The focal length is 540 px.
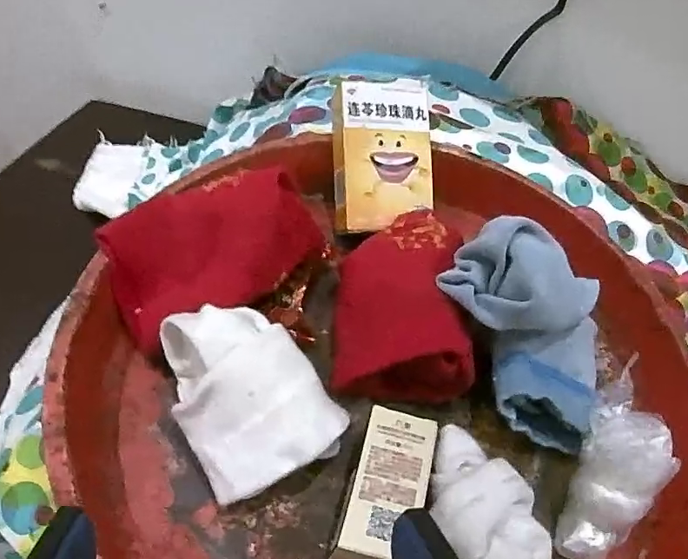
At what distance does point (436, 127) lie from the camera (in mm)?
365

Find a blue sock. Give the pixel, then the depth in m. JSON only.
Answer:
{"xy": [521, 309], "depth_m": 0.204}

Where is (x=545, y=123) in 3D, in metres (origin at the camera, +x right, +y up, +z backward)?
(0.175, 0.137, -0.423)

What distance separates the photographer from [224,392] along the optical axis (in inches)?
7.30

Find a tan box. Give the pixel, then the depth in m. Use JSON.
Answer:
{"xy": [387, 478], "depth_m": 0.189}

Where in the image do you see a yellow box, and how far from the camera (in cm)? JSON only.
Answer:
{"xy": [382, 166], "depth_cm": 28.5}

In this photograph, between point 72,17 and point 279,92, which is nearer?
point 279,92

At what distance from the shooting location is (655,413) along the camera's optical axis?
260 millimetres

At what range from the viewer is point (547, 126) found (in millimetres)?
424

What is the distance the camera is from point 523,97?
0.404 m

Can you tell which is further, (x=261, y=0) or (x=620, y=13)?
(x=261, y=0)

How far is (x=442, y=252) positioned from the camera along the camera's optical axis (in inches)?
9.69

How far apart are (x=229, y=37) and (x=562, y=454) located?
49.2 centimetres

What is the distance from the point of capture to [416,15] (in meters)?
0.433

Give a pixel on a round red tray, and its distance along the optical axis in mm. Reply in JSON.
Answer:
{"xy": [678, 396], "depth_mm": 247}

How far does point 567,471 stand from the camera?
0.770 ft

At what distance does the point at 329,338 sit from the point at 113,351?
105 millimetres

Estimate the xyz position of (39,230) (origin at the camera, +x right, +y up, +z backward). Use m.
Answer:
(-0.300, 0.059, -0.472)

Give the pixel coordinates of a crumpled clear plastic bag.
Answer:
[617, 474]

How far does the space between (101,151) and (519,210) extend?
460 mm

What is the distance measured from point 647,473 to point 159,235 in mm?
238
